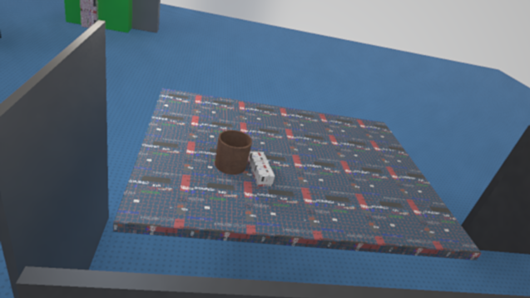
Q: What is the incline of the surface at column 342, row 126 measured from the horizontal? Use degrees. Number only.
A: 0
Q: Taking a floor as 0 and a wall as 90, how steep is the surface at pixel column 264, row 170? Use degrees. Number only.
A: 1
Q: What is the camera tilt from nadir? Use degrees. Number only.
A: 58
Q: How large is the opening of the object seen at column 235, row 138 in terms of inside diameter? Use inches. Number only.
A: 3.2
